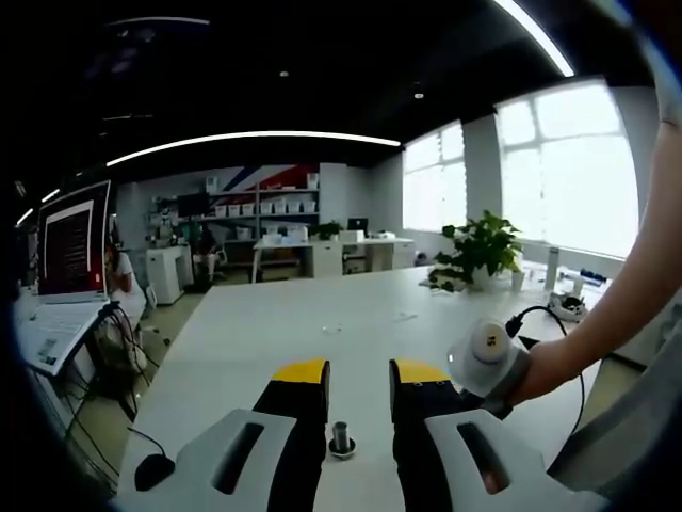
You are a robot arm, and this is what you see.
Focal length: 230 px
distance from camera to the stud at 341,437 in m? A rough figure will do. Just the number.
0.2
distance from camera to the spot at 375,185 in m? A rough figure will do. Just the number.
6.0
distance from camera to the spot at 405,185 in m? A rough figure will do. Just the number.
4.7
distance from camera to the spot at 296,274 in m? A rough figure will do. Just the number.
4.3
